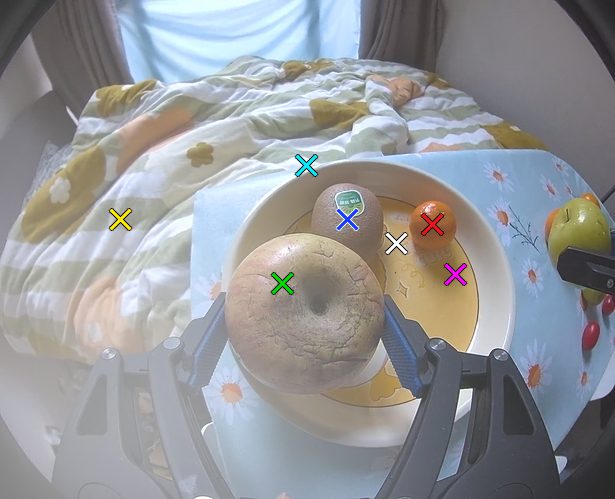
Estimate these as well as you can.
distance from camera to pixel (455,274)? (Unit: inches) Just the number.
6.1

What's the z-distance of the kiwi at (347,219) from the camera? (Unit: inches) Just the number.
5.7

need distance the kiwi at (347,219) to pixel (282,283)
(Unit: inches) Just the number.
3.0

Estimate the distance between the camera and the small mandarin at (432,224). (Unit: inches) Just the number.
5.8

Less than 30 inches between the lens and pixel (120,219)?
Yep

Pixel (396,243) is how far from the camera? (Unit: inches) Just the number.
6.8

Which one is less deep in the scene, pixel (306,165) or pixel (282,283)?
pixel (282,283)

